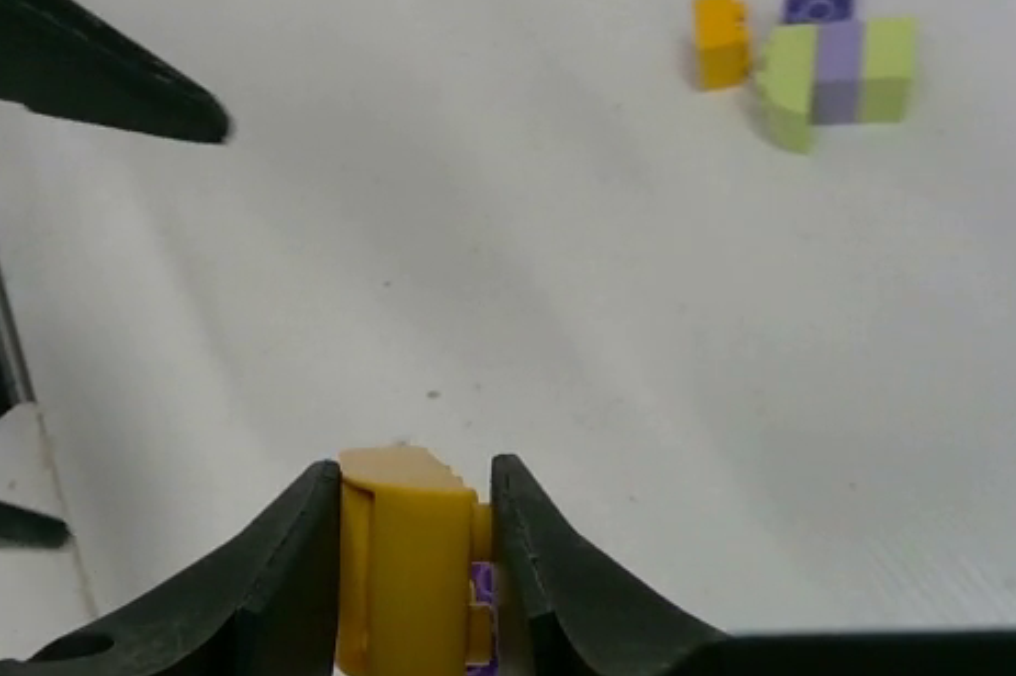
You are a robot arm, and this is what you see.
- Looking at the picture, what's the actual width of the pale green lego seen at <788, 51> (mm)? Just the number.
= 23
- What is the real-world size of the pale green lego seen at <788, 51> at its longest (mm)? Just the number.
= 53
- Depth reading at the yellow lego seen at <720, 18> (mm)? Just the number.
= 400
